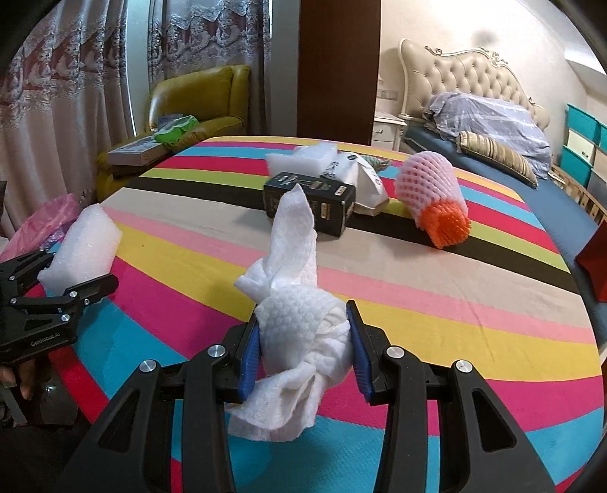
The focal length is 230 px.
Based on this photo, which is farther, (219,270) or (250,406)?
(219,270)

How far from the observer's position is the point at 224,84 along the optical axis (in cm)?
120.8

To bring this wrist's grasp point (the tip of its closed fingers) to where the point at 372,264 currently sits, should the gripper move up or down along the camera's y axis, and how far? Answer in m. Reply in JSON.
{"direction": "up", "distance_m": 0.026}

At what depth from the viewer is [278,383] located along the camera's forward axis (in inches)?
3.03

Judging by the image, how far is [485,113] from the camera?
1.060 m

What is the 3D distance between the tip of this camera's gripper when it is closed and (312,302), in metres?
0.035

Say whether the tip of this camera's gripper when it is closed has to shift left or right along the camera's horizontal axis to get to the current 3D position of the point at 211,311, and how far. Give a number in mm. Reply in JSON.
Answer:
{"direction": "left", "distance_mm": 70}

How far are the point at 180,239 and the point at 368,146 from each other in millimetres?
414

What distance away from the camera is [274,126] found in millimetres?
1509

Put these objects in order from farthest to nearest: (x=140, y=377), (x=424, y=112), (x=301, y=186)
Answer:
(x=424, y=112) > (x=301, y=186) > (x=140, y=377)

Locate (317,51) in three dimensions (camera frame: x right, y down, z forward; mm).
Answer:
(37, -647, 551)

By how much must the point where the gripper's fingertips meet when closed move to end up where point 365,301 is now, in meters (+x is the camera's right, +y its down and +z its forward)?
(0.043, 0.000, 0.037)

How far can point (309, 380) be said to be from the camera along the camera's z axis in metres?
0.084

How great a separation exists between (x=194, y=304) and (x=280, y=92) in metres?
1.613

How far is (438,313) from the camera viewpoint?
156 mm

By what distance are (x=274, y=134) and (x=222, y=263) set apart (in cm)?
161.7

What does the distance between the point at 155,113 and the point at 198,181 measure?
5.372 ft

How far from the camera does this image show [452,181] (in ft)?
0.647

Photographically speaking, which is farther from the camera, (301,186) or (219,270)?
(301,186)

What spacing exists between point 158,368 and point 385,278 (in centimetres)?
16.9

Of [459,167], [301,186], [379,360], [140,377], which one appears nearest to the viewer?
[140,377]

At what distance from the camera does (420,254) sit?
20.5 cm

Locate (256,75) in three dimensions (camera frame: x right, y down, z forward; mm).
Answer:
(-368, -1308, 1351)

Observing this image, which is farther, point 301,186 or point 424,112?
point 424,112

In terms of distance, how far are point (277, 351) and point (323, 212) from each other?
145mm

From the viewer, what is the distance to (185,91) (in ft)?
3.893

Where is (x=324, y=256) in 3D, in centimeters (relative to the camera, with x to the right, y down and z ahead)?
(1.5, 0.4, 20.2)
